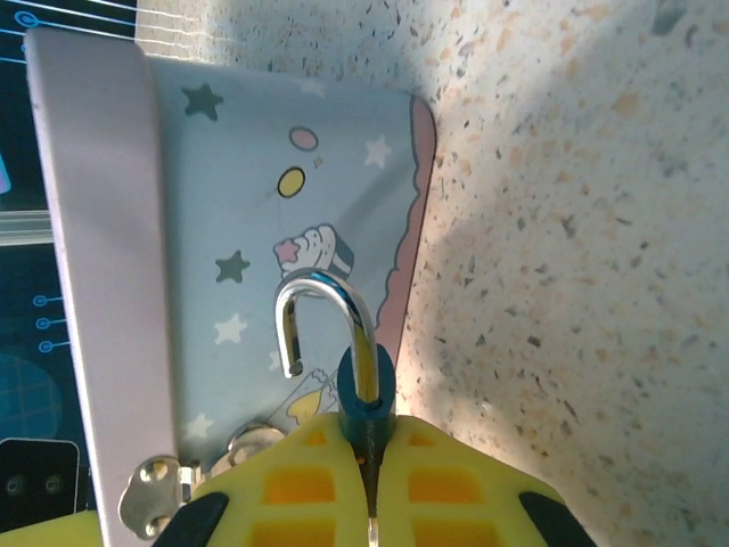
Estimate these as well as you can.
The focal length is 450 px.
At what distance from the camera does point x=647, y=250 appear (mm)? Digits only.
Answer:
67
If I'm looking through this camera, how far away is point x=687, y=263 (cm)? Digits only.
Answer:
6.3
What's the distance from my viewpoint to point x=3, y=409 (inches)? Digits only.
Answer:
24.5
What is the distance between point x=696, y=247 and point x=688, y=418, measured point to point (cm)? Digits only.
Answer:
2.5
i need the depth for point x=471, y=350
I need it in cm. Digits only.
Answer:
10.1
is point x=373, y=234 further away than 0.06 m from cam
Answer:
yes
